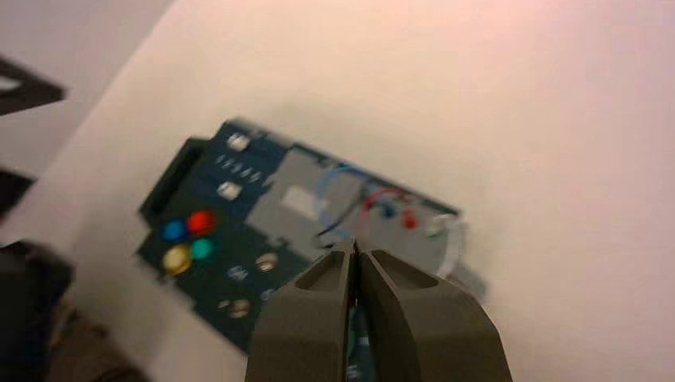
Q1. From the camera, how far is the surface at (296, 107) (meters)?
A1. The depth is 0.525 metres.

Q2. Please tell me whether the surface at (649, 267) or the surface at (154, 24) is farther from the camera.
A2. The surface at (154, 24) is the farther one.

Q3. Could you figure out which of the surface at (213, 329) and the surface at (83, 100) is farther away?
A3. the surface at (83, 100)

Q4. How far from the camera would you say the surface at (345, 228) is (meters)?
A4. It's 0.342 metres away.

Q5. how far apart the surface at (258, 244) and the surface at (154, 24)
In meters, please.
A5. ~0.617 metres

